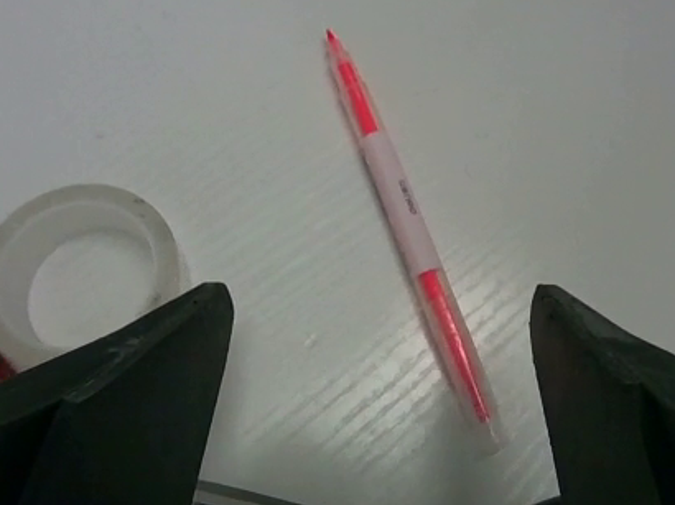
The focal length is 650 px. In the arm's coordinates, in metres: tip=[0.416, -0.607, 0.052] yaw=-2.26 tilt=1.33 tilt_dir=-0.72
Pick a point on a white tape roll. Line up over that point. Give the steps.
White tape roll: pixel (63, 214)
Going straight down, the gripper lands at: (364, 343)
Offset right in the image ≈ -0.085 m
Offset up in the image ≈ 0.030 m
Image right, in the arm's axes = (cos(yaw), sin(yaw)) = (cos(-2.26), sin(-2.26)) = (-0.636, -0.772)
Image up, in the arm's axes = (-sin(yaw), cos(yaw)) = (0.772, -0.636)
Move = offset right × image right + offset up × image up = -0.085 × (-0.636, -0.772) + 0.030 × (0.772, -0.636) = (0.077, 0.047) m
New position = tip + move = (0.416, -0.607) + (0.077, 0.047) = (0.493, -0.560) m
Length of the move = √(0.077² + 0.047²) = 0.090 m
Already lined up (within 0.02 m)? 0.090 ≥ 0.02, so no
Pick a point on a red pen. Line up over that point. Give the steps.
Red pen: pixel (443, 318)
Going straight down, the gripper lands at: (364, 343)
Offset right in the image ≈ 0.023 m
Offset up in the image ≈ 0.007 m
Image right, in the arm's axes = (cos(yaw), sin(yaw)) = (cos(-2.26), sin(-2.26)) = (-0.636, -0.772)
Image up, in the arm's axes = (-sin(yaw), cos(yaw)) = (0.772, -0.636)
Move = offset right × image right + offset up × image up = 0.023 × (-0.636, -0.772) + 0.007 × (0.772, -0.636) = (-0.009, -0.022) m
New position = tip + move = (0.416, -0.607) + (-0.009, -0.022) = (0.407, -0.629) m
Length of the move = √((-0.009)² + (-0.022)²) = 0.024 m
Already lined up (within 0.02 m)? 0.024 ≥ 0.02, so no
